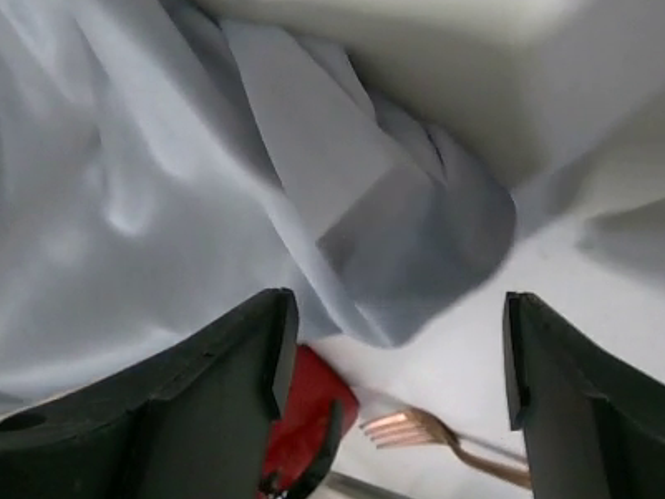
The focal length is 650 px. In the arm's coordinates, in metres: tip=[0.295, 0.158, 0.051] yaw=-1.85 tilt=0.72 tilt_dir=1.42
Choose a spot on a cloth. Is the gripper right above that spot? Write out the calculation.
Cloth: at (85, 214)
Where the gripper would land: (406, 297)
Offset right in the picture ≈ -0.175 m
Offset up in the picture ≈ -0.102 m, ignoring height (the point only appears above the landing spot because of the viewpoint)
Picture right, in the arm's axes = (cos(yaw), sin(yaw)) = (cos(-1.85), sin(-1.85)) = (-0.276, -0.961)
Picture up, in the arm's axes = (-sin(yaw), cos(yaw)) = (0.961, -0.276)
Move = offset right × picture right + offset up × picture up = -0.175 × (-0.276, -0.961) + (-0.102) × (0.961, -0.276) = (-0.050, 0.196) m
Target = tip + move = (0.295, 0.158) + (-0.050, 0.196) = (0.245, 0.354) m
Length of the move = √((-0.050)² + 0.196²) = 0.202 m
Lined up (within 0.02 m)? 0.202 ≥ 0.02, so no
